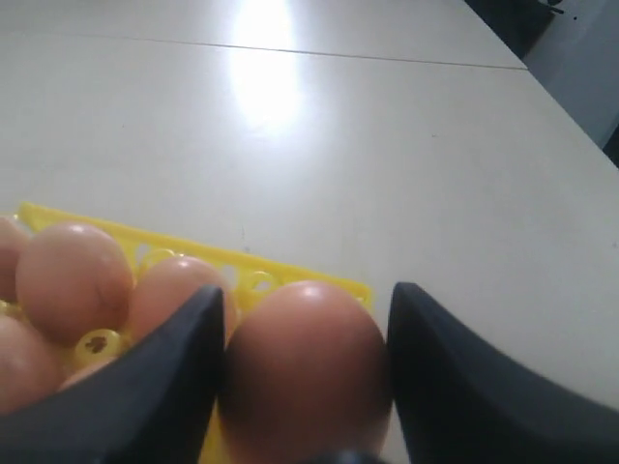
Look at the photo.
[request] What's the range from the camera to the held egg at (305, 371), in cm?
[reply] ~10.2cm
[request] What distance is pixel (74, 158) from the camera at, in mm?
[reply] ~358mm
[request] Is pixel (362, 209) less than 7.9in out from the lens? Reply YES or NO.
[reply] NO
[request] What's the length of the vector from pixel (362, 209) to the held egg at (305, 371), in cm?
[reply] ~24.8cm
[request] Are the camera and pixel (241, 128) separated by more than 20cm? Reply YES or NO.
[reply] YES
